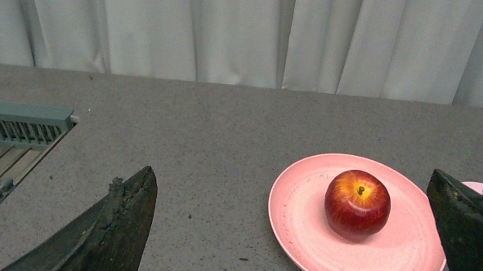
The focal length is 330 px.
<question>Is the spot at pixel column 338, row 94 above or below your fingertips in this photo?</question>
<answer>The spot at pixel column 338, row 94 appears above the fingertips in the photo.</answer>
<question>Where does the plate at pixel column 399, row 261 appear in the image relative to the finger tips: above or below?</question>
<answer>In the image, the plate at pixel column 399, row 261 is below the finger tips.</answer>
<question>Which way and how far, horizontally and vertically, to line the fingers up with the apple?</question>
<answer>Jog 10.5 centimetres right and 21.1 centimetres down.</answer>
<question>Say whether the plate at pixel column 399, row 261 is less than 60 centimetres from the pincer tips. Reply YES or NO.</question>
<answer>YES</answer>
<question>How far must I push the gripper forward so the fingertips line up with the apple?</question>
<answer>About 20.4 centimetres.</answer>
